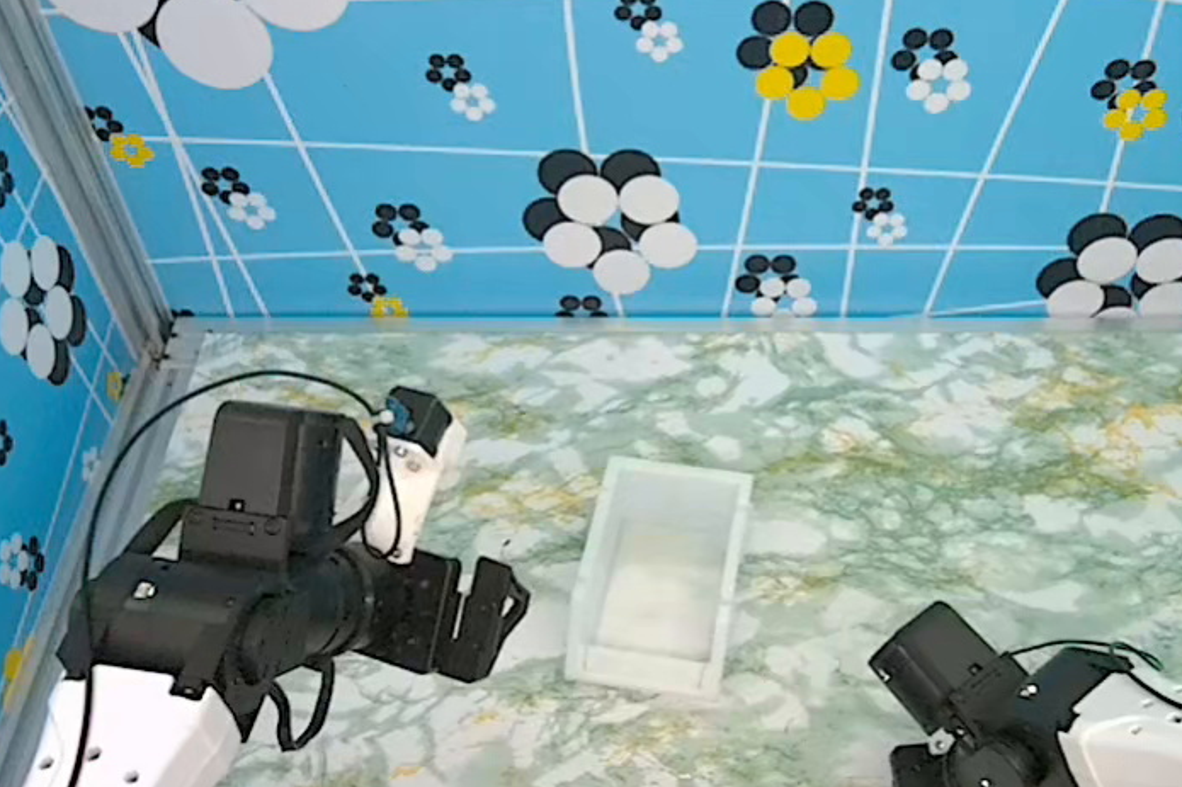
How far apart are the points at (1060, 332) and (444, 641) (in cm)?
78.7
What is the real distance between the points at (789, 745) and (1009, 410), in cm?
40.2
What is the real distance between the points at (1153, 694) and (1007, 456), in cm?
52.2
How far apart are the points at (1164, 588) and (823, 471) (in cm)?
29.9
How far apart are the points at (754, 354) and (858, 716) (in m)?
0.389
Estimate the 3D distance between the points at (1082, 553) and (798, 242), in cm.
39.5
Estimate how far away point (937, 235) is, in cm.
119.0
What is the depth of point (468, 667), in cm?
68.4
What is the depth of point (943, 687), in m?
0.738
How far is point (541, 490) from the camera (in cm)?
110.4
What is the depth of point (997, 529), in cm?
107.7
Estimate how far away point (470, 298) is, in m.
1.247
